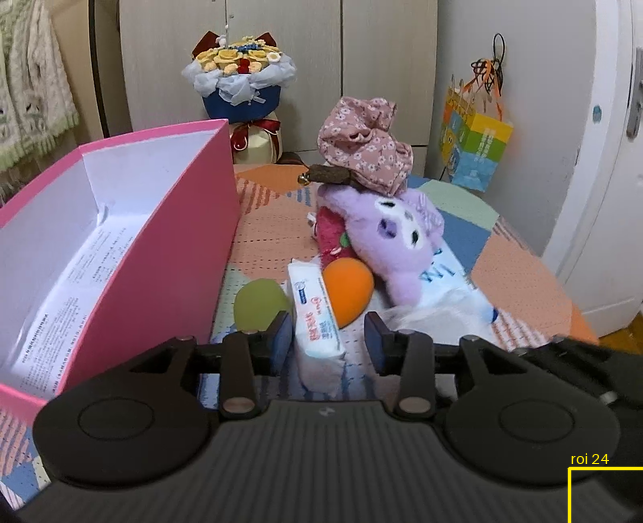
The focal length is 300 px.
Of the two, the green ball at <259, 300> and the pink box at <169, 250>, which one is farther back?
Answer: green ball
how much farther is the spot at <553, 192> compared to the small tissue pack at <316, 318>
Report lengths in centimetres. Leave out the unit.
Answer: 32.0
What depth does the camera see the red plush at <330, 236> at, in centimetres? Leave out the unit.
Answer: 23.5
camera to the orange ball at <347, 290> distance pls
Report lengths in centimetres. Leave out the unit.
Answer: 20.4
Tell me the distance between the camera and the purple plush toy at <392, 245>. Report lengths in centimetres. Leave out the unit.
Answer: 20.4
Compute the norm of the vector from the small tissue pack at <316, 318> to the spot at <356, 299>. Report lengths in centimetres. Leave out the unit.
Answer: 4.5
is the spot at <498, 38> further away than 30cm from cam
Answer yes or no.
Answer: Yes.
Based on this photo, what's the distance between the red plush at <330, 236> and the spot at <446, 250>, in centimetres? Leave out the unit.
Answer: 10.3
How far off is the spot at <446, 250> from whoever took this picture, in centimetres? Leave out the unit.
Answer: 24.6
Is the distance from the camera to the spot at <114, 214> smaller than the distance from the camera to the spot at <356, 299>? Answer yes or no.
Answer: No.
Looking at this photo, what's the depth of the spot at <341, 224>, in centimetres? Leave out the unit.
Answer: 23.0
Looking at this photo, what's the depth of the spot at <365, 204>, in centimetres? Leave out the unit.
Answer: 21.4
